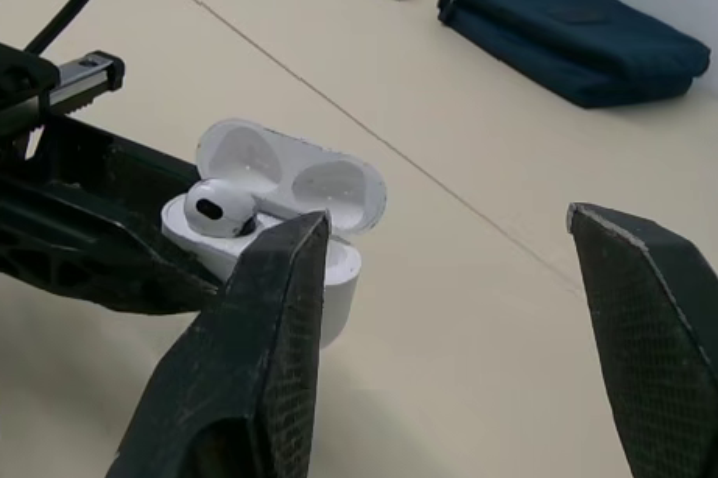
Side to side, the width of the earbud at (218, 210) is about 17 mm.
